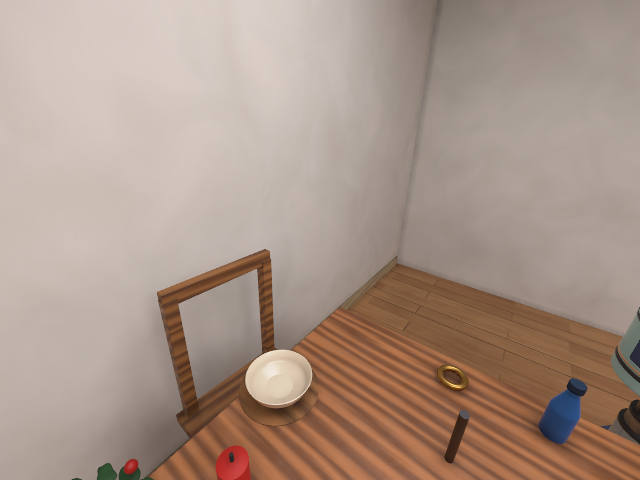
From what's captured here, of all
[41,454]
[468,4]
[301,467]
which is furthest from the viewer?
[468,4]

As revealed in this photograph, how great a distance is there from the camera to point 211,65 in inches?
36.97

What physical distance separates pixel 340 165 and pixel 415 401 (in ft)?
4.232

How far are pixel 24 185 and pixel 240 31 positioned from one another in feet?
2.568

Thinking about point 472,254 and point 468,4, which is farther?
point 472,254

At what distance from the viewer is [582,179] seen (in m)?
2.030

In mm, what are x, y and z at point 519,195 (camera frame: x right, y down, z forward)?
(1566, -349, 2277)

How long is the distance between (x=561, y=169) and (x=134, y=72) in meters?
2.582

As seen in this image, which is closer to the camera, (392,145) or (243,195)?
(243,195)

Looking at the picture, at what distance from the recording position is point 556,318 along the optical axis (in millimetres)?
2338

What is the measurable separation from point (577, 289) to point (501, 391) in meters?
2.046

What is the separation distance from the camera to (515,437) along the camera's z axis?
70.7cm

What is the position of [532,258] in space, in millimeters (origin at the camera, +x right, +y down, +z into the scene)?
(1726, 150, 2356)

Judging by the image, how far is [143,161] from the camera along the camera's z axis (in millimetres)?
853

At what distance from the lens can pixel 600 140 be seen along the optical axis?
1919 mm

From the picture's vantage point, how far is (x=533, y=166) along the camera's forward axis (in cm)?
216.9

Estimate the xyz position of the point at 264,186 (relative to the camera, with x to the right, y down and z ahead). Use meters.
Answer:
(-0.243, -0.234, 1.270)

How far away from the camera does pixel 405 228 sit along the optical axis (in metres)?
2.931

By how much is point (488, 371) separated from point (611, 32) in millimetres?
2195

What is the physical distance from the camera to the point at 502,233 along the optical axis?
2429 mm

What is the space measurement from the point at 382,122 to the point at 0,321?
2.041 meters

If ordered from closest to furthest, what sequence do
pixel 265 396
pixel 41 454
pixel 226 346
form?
1. pixel 265 396
2. pixel 41 454
3. pixel 226 346

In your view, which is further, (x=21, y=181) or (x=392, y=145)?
(x=392, y=145)
